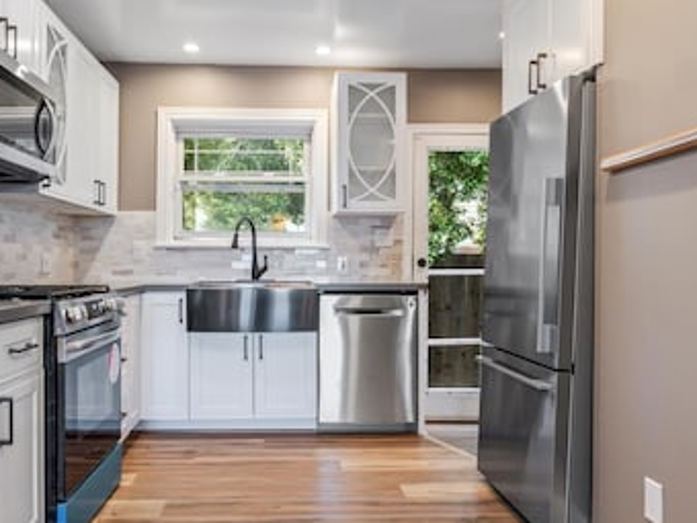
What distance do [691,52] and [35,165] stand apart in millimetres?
2258

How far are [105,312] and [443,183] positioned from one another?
8.99 ft

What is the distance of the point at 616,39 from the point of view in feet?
7.30

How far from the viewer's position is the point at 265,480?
304 cm

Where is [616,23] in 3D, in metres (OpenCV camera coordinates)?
(0.89, -0.80, 2.22)

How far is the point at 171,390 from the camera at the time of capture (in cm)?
382

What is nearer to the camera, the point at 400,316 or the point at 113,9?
the point at 113,9

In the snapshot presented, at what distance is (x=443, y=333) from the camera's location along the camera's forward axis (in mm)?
4571

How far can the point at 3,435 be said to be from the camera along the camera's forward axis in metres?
1.79

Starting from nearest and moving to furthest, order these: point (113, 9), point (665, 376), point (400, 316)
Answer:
point (665, 376) < point (113, 9) < point (400, 316)

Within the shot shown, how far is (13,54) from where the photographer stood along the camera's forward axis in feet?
8.07

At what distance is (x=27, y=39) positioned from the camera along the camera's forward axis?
2614mm

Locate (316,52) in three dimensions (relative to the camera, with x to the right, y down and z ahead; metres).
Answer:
(-0.22, -1.36, 4.14)

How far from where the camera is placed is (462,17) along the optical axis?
11.8 feet

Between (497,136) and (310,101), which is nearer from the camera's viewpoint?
(497,136)

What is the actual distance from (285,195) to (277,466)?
1971mm

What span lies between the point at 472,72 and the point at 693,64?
2873 millimetres

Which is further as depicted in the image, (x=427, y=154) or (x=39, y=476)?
(x=427, y=154)

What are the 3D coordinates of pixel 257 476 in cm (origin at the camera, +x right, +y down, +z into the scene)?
(-45, 105, 310)

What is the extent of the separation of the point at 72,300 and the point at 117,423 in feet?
2.75

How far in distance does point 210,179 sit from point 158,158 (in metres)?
0.38

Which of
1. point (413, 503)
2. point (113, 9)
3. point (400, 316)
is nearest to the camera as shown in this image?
point (413, 503)

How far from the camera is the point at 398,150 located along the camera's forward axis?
4.24 metres
